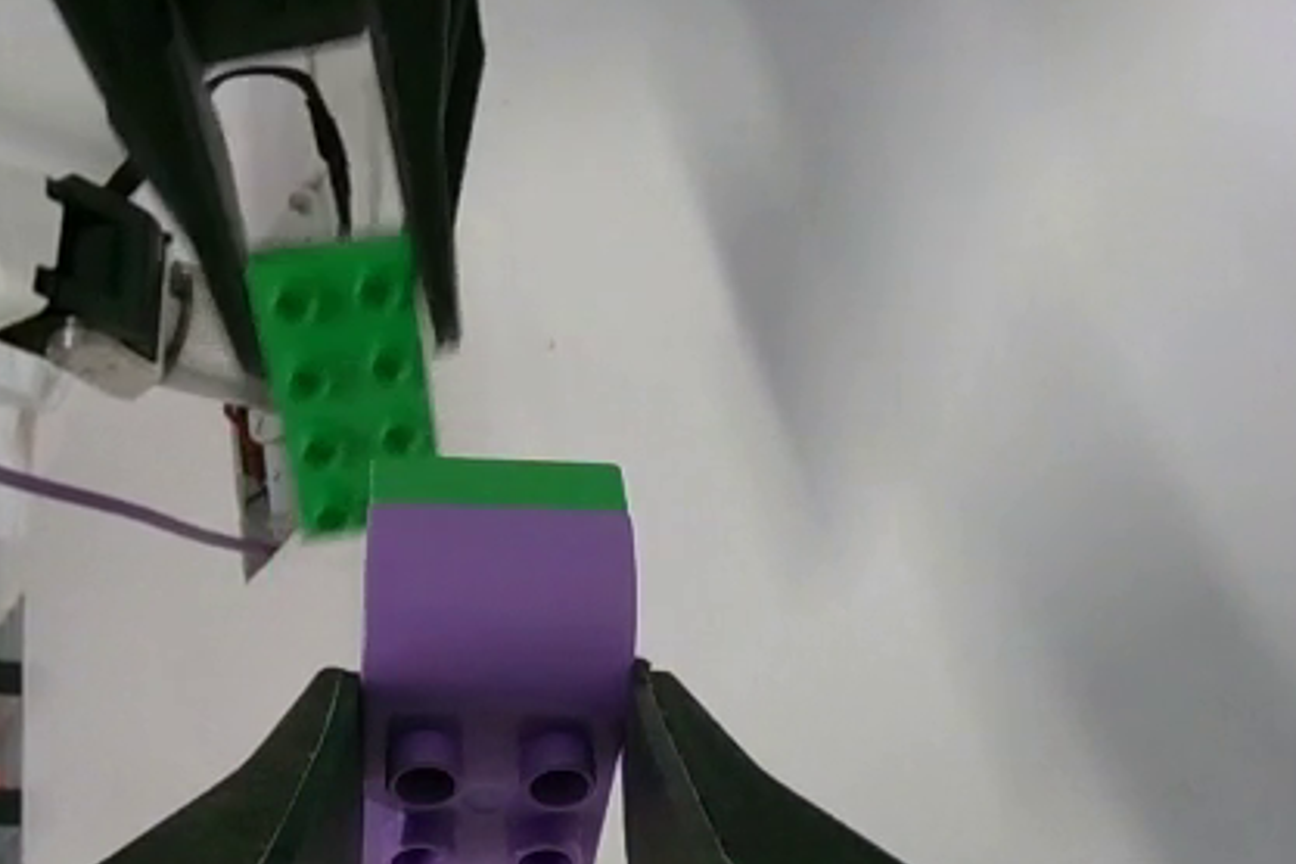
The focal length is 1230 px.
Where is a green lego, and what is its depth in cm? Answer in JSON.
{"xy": [334, 306], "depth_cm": 23.6}
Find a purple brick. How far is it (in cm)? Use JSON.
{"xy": [501, 610], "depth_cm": 13.9}
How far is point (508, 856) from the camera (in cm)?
15.6
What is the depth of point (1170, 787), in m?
0.287
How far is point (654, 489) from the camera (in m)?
0.445
